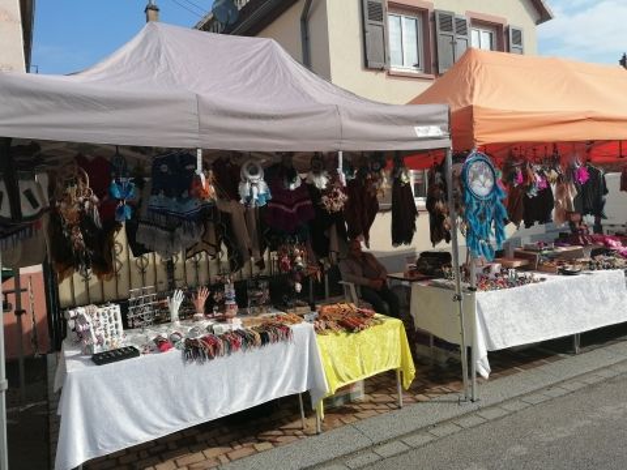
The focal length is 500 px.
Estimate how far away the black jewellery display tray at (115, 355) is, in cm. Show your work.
Edges: (91, 360), (139, 350)
Actual span ≈ 30.2 cm
Apparent span = √((139 - 91)² + (360 - 350)²) = 49 px
Distance from the camera = focal length × actual span / apparent span = 500 × 30.2 / 49 = 308.2 cm
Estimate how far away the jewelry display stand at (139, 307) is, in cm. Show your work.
Edges: (141, 287), (141, 327)
Actual span ≈ 31.3 cm
Apparent span = 327 - 287 = 40 px
Distance from the camera = focal length × actual span / apparent span = 500 × 31.3 / 40 = 391.2 cm
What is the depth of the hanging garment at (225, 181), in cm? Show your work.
Edges: (226, 157), (226, 200)
Actual span ≈ 36.8 cm
Apparent span = 200 - 157 = 43 px
Distance from the camera = focal length × actual span / apparent span = 500 × 36.8 / 43 = 427.9 cm
